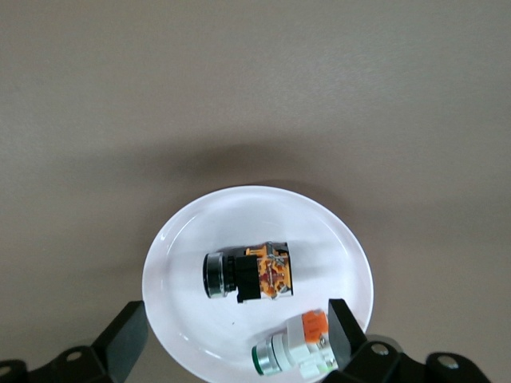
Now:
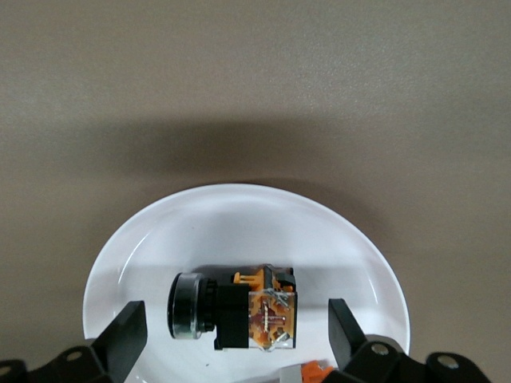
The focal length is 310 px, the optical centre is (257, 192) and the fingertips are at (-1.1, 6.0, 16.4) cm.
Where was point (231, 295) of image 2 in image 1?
[245, 263]
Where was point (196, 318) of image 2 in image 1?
[223, 282]
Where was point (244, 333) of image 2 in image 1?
[257, 288]
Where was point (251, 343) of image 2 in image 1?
[263, 295]
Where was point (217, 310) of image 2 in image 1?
[237, 273]
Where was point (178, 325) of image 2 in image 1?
[211, 287]
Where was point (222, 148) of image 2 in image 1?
[227, 162]
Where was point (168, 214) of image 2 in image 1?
[194, 213]
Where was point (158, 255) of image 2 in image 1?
[191, 243]
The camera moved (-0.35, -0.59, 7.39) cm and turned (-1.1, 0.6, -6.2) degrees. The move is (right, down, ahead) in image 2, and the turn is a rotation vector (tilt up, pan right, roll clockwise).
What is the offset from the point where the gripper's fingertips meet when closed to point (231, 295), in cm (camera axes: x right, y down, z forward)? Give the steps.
Same point in image 1: (245, 263)
Lens distortion: small
With the camera's turn undone = (245, 263) rotated by (1.1, -0.6, 6.2) degrees = (235, 255)
Disparity in y = 255 − 295 = -40 px
Pixels from centre = 255 − 192 = 63 px
Depth = (focal length × move down − pixels from centre × move ahead) ÷ disparity = (310 × (-0.59) − 63 × 7.39) ÷ (-40) = (-182.9 − 465.57) ÷ (-40) = -648.47 ÷ (-40) = 16.2 cm
Right of the camera = (x − centre x) × depth ÷ focal length = (231 − 257) × 16.2 ÷ 310 = -1.4 cm
Down from the camera = (y − centre y) × depth ÷ focal length = (295 − 192) × 16.2 ÷ 310 = 5.4 cm
Offset = (right, down, depth) − fingertips = (-1.4, 5.4, 16.2) − (-1.1, 6.0, 16.4) = (-0.3, -0.6, -0.2) cm
Would closing now pinch that exact spot? yes
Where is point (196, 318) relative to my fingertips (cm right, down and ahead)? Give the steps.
Same point in image 1: (223, 282)
Lens distortion: small
With the camera's turn undone = (223, 282) rotated by (1.1, -0.6, 6.2) degrees = (211, 271)
Disparity in y = 271 − 318 = -47 px
Pixels from centre = 271 − 192 = 79 px
Depth = (focal length × move down − pixels from centre × move ahead) ÷ disparity = (310 × (-0.59) − 79 × 7.39) ÷ (-47) = (-182.9 − 583.81) ÷ (-47) = -766.71 ÷ (-47) = 16.3 cm
Right of the camera = (x − centre x) × depth ÷ focal length = (196 − 257) × 16.3 ÷ 310 = -3.2 cm
Down from the camera = (y − centre y) × depth ÷ focal length = (318 − 192) × 16.3 ÷ 310 = 6.6 cm
Offset = (right, down, depth) − fingertips = (-3.2, 6.6, 16.3) − (-1.1, 6.0, 16.4) = (-2.1, 0.6, -0.1) cm
Would closing now pinch that exact spot? maybe
